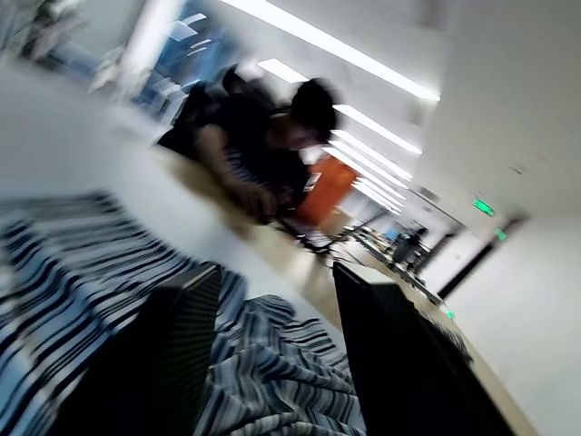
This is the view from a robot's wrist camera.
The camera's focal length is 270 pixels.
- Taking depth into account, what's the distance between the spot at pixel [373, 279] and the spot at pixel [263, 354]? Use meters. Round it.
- Around 0.16 meters, point to point.
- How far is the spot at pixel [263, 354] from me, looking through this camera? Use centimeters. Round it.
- It's about 22 centimeters away.
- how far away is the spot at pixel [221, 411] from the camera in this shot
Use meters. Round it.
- Maybe 0.16 meters.
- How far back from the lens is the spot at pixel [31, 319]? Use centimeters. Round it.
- Approximately 14 centimeters.
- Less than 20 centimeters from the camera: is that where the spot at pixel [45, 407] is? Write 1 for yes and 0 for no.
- 1
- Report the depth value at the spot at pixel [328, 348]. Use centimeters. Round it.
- The camera is 31 centimeters from the spot at pixel [328, 348].
